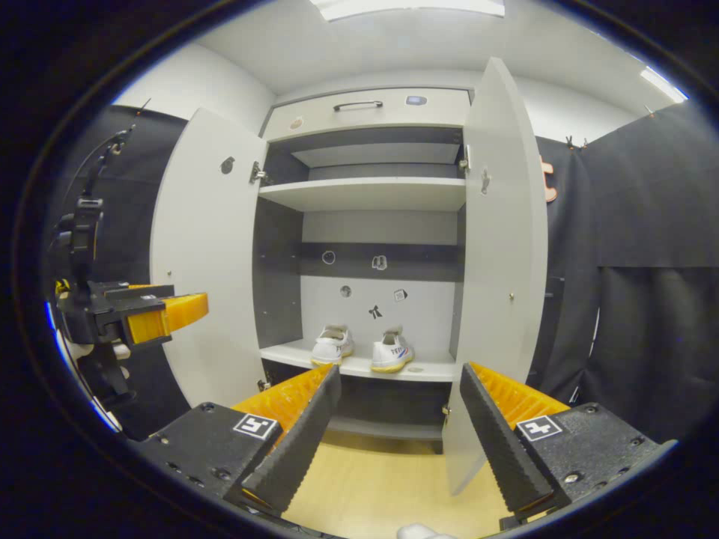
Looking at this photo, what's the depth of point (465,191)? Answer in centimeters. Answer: 44.0
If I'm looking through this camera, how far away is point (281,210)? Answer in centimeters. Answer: 63.9
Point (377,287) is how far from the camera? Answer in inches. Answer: 28.4
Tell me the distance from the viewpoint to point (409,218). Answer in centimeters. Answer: 69.1
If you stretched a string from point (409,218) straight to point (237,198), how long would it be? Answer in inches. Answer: 18.9
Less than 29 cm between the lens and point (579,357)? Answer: nope
